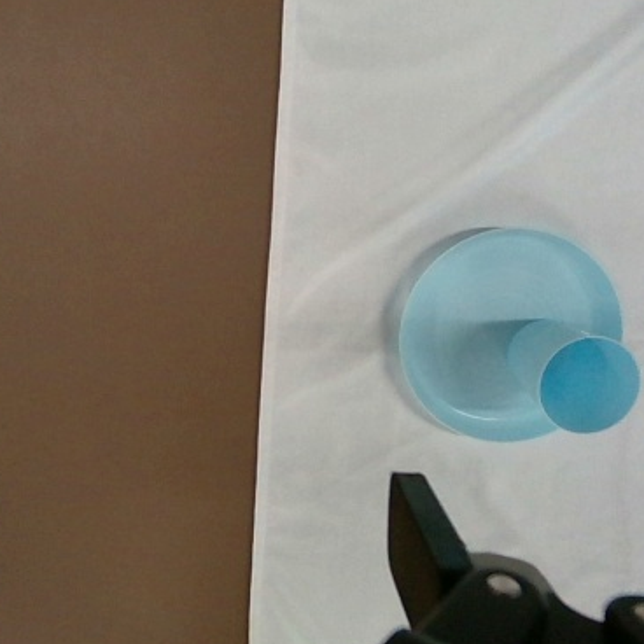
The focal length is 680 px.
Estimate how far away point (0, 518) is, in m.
0.617
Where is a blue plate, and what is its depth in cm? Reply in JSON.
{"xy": [482, 326], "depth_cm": 57.4}
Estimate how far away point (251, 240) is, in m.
0.572
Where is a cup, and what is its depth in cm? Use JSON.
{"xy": [583, 380], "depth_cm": 52.2}
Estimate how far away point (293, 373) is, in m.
0.588
